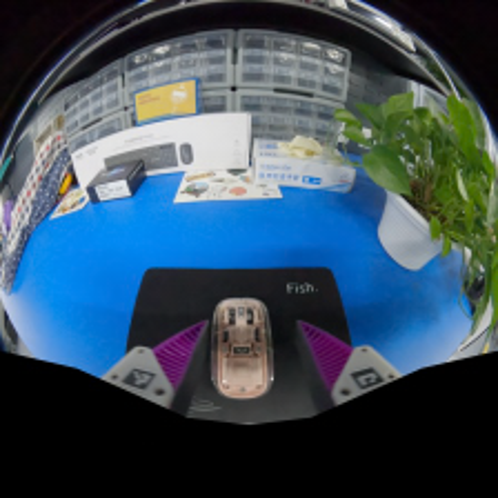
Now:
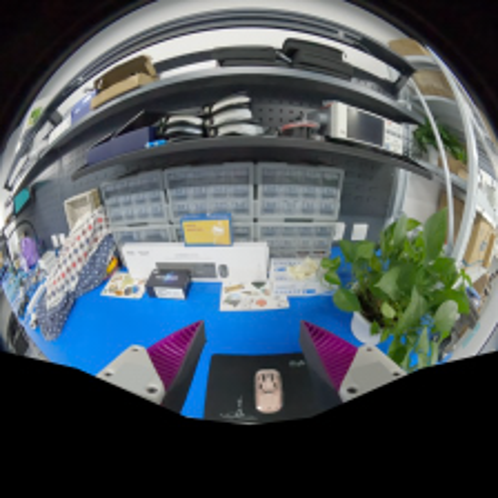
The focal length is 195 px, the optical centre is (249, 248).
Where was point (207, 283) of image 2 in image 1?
[165, 174]
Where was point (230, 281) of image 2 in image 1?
[195, 168]
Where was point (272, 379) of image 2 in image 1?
[250, 319]
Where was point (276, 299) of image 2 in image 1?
[262, 187]
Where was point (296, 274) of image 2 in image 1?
[293, 150]
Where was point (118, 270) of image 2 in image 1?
[72, 188]
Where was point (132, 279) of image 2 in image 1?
[81, 191]
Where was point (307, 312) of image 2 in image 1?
[311, 207]
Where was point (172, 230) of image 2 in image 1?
[126, 116]
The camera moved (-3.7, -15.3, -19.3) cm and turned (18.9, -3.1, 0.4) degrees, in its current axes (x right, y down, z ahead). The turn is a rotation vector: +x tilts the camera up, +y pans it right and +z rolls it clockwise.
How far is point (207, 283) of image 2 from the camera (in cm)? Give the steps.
In image 1: (165, 174)
Lens distortion: too large to triangulate
Depth by eye ≈ 67.2 cm
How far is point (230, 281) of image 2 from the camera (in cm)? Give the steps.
In image 1: (195, 168)
Lens distortion: too large to triangulate
Depth by eye ≈ 67.3 cm
